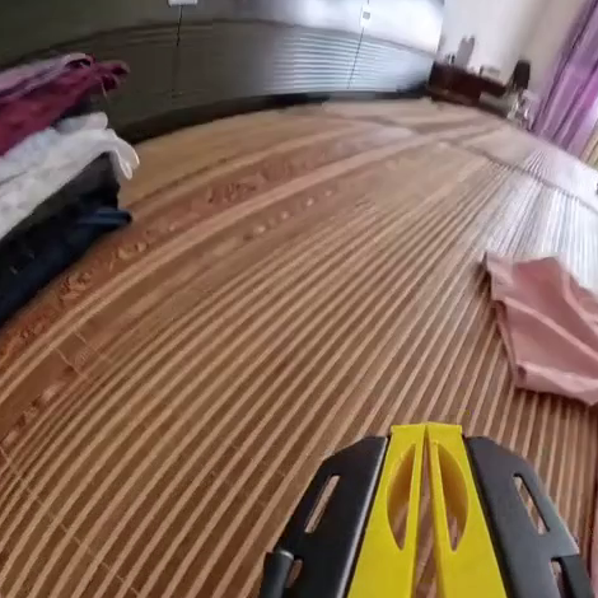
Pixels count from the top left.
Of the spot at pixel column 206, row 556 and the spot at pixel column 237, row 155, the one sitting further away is the spot at pixel column 237, row 155.
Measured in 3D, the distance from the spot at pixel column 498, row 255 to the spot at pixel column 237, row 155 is 525 millimeters.
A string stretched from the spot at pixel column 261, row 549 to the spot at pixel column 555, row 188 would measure 1108 millimeters.
